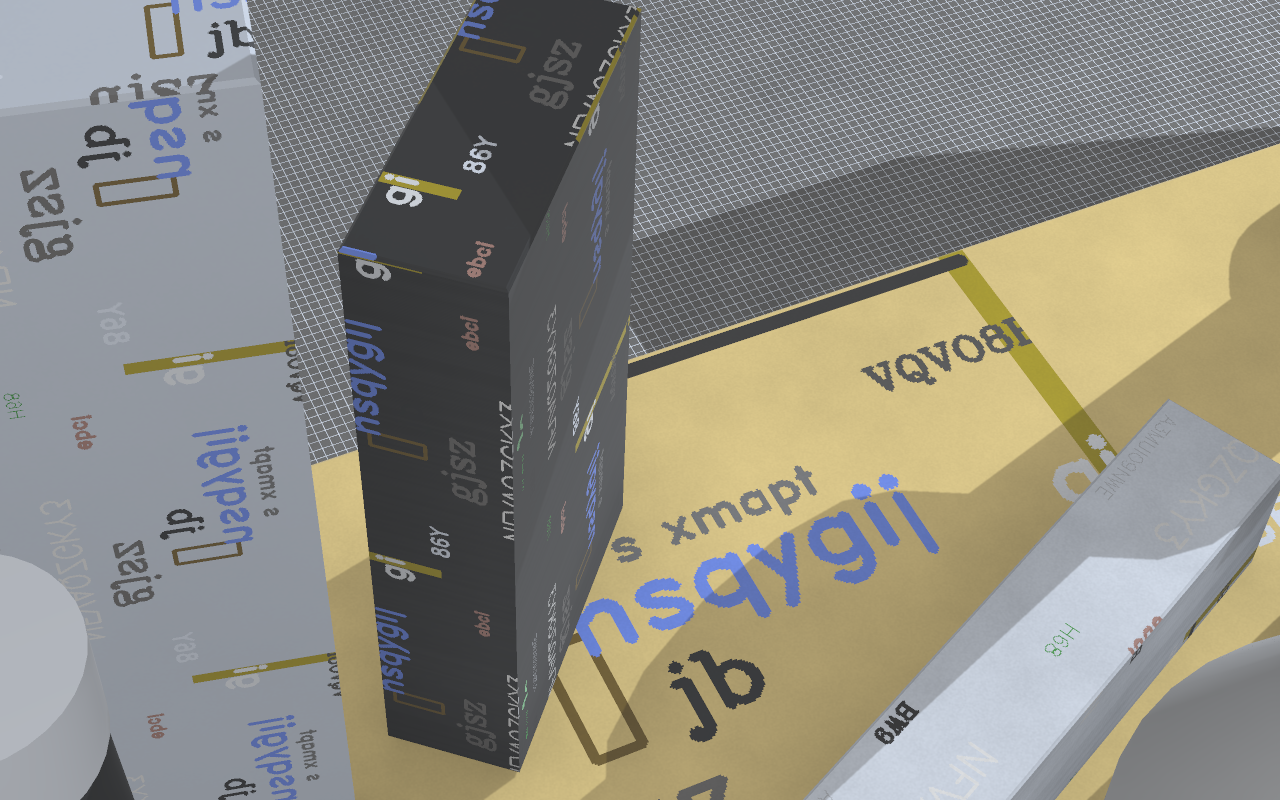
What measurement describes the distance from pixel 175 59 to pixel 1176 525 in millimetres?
345

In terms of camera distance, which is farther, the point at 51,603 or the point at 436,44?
the point at 436,44

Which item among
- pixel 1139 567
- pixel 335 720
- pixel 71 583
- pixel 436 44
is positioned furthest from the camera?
pixel 436 44

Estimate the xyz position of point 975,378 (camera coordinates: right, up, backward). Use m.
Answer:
(0.101, 0.006, -0.684)

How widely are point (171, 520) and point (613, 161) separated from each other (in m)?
0.158

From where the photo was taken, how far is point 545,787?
58.9cm

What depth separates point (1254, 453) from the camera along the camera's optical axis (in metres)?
0.612

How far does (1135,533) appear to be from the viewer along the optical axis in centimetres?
59.4

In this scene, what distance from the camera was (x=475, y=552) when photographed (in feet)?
1.713

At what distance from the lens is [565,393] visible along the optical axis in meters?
0.530

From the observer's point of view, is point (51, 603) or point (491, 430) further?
point (491, 430)

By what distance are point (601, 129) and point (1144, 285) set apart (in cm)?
27.2

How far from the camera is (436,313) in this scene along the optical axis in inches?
18.20

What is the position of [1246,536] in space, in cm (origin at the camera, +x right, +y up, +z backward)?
(16.4, -3.7, -61.3)

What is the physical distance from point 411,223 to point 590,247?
66 millimetres

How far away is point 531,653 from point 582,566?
0.046 m

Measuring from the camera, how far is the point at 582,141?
19.00 inches

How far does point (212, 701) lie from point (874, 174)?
5.206 ft

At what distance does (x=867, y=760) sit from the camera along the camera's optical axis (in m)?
0.547

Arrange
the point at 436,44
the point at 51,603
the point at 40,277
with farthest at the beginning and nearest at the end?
the point at 436,44 > the point at 40,277 > the point at 51,603

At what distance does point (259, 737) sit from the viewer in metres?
0.463

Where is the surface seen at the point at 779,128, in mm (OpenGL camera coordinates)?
(124, 242, -2023)

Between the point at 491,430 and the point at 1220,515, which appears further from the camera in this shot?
the point at 1220,515
